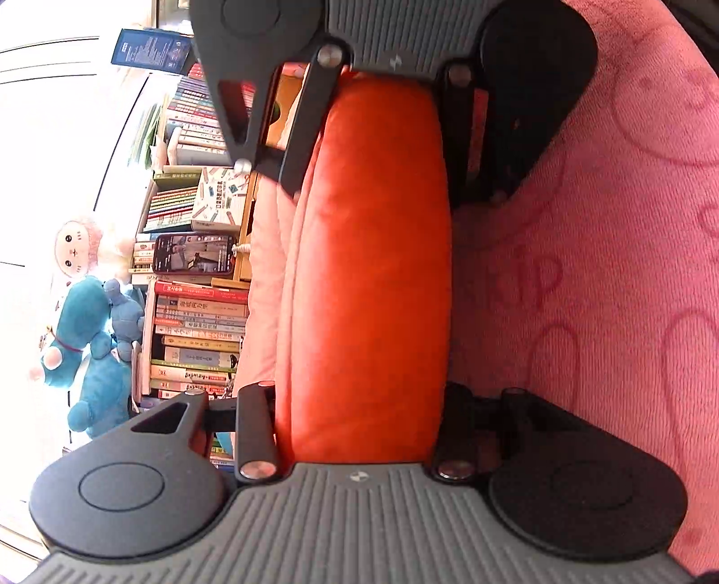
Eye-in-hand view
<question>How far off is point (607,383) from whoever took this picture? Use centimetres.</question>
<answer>7.2</answer>
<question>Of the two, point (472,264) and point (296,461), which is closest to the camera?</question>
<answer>point (296,461)</answer>
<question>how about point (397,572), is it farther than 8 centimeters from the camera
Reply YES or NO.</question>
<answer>NO</answer>
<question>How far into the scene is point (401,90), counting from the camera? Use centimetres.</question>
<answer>8.3</answer>
